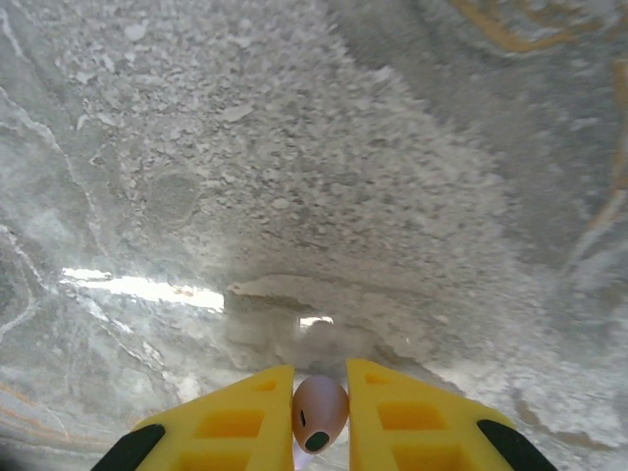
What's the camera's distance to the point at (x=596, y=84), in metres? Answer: around 0.075 meters
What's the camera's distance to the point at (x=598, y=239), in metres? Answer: around 0.087 meters
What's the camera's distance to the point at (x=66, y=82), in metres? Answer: around 0.074 meters
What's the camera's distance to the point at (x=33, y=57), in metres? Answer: around 0.072 meters
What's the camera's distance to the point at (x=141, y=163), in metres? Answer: around 0.080 meters
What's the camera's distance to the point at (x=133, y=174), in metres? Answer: around 0.080 meters
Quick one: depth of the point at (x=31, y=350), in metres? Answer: around 0.096 meters
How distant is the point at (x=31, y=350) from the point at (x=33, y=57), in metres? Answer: around 0.070 meters
